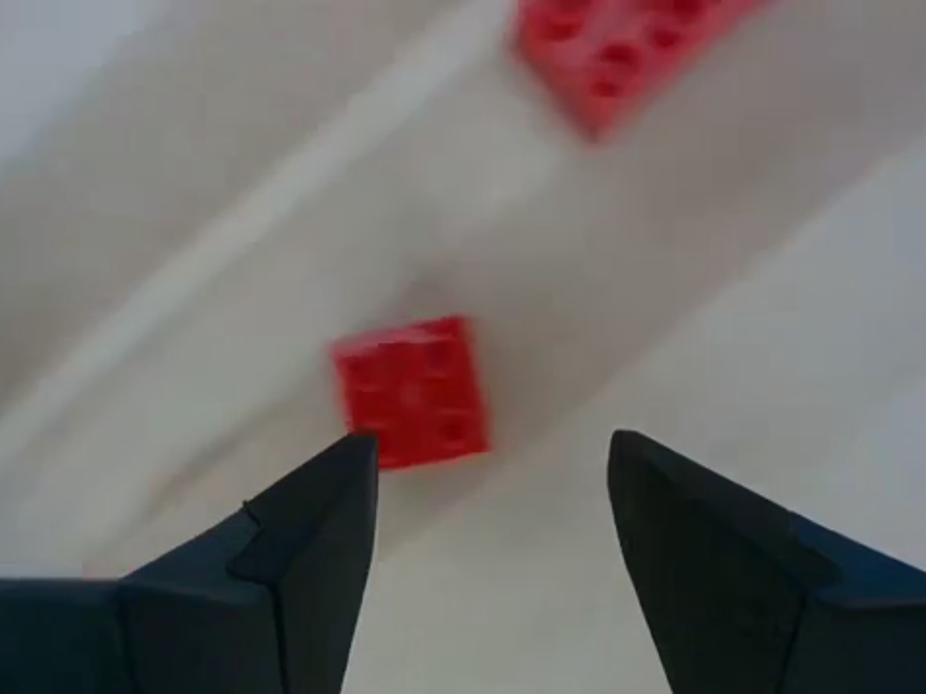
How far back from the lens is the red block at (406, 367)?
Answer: 14.1 cm.
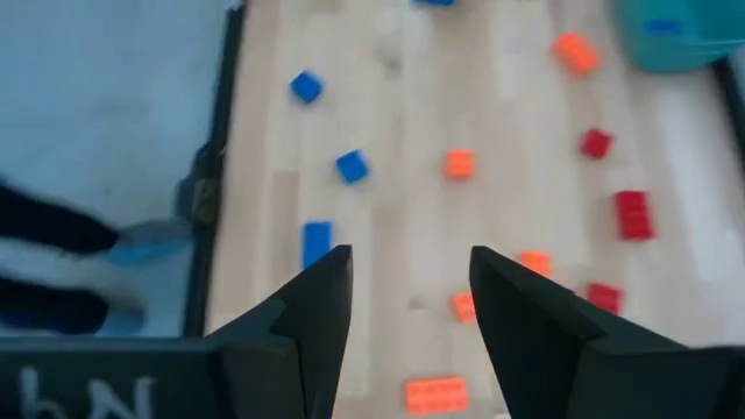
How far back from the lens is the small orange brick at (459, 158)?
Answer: 49.5 cm.
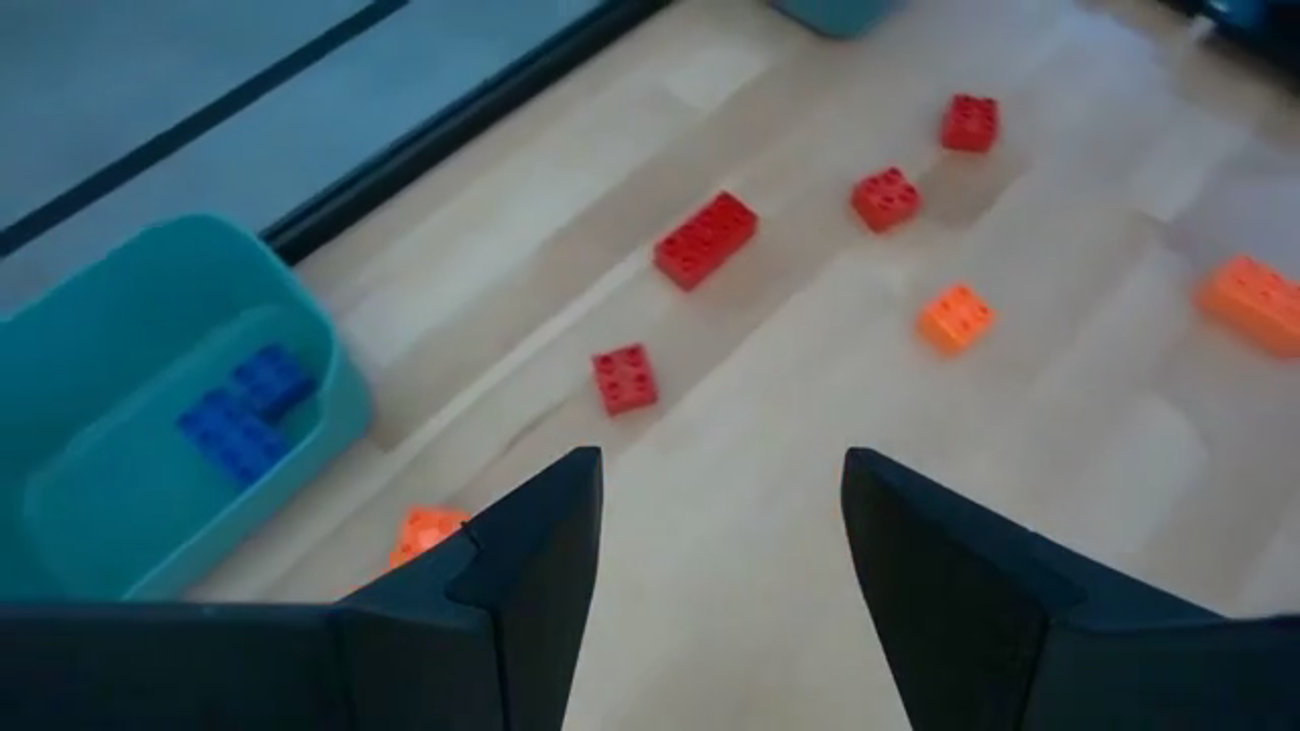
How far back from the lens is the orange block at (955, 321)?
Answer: 39.0 cm.
